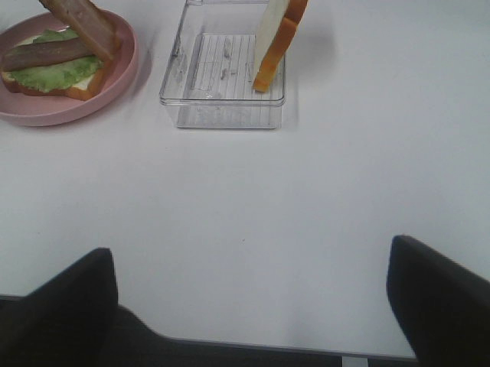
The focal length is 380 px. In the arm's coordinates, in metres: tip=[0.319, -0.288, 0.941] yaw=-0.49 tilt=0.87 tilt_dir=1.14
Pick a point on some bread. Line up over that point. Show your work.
Bread: at (283, 14)
Spot straight below the gripper: (255, 336)
Offset right in the image ≈ 0.033 m
Offset up in the image ≈ 0.283 m
Image right, in the arm's axes = (cos(yaw), sin(yaw)) = (cos(-0.49), sin(-0.49)) = (0.882, -0.471)
Image up, in the arm's axes = (-sin(yaw), cos(yaw)) = (0.471, 0.882)
Move = offset right × image right + offset up × image up = 0.033 × (0.882, -0.471) + 0.283 × (0.471, 0.882) = (0.162, 0.234) m
Target = tip + move = (0.319, -0.288) + (0.162, 0.234) = (0.481, -0.054) m
Distance to move = √(0.162² + 0.234²) = 0.285 m
Lined up already (within 0.02 m)? 0.285 ≥ 0.02, so no
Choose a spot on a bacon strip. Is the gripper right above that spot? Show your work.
Bacon strip: at (80, 14)
Spot straight below the gripper: (255, 336)
Offset right in the image ≈ -0.193 m
Offset up in the image ≈ 0.334 m
Image right, in the arm's axes = (cos(yaw), sin(yaw)) = (cos(-0.49), sin(-0.49)) = (0.882, -0.471)
Image up, in the arm's axes = (-sin(yaw), cos(yaw)) = (0.471, 0.882)
Move = offset right × image right + offset up × image up = -0.193 × (0.882, -0.471) + 0.334 × (0.471, 0.882) = (-0.013, 0.385) m
Target = tip + move = (0.319, -0.288) + (-0.013, 0.385) = (0.306, 0.097) m
Distance to move = √((-0.013)² + 0.385²) = 0.385 m
Lined up (within 0.02 m)? 0.385 ≥ 0.02, so no
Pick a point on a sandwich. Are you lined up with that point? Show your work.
Sandwich: at (66, 63)
Spot straight below the gripper: (255, 336)
Offset right in the image ≈ -0.217 m
Offset up in the image ≈ 0.299 m
Image right, in the arm's axes = (cos(yaw), sin(yaw)) = (cos(-0.49), sin(-0.49)) = (0.882, -0.471)
Image up, in the arm's axes = (-sin(yaw), cos(yaw)) = (0.471, 0.882)
Move = offset right × image right + offset up × image up = -0.217 × (0.882, -0.471) + 0.299 × (0.471, 0.882) = (-0.051, 0.366) m
Target = tip + move = (0.319, -0.288) + (-0.051, 0.366) = (0.268, 0.078) m
Distance to move = √((-0.051)² + 0.366²) = 0.370 m
Lined up (within 0.02 m)? 0.370 ≥ 0.02, so no
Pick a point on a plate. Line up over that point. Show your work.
Plate: at (24, 110)
Spot straight below the gripper: (255, 336)
Offset right in the image ≈ -0.268 m
Offset up in the image ≈ 0.250 m
Image right, in the arm's axes = (cos(yaw), sin(yaw)) = (cos(-0.49), sin(-0.49)) = (0.882, -0.471)
Image up, in the arm's axes = (-sin(yaw), cos(yaw)) = (0.471, 0.882)
Move = offset right × image right + offset up × image up = -0.268 × (0.882, -0.471) + 0.250 × (0.471, 0.882) = (-0.119, 0.347) m
Target = tip + move = (0.319, -0.288) + (-0.119, 0.347) = (0.200, 0.059) m
Distance to move = √((-0.119)² + 0.347²) = 0.367 m
Lined up already (within 0.02 m)? 0.367 ≥ 0.02, so no
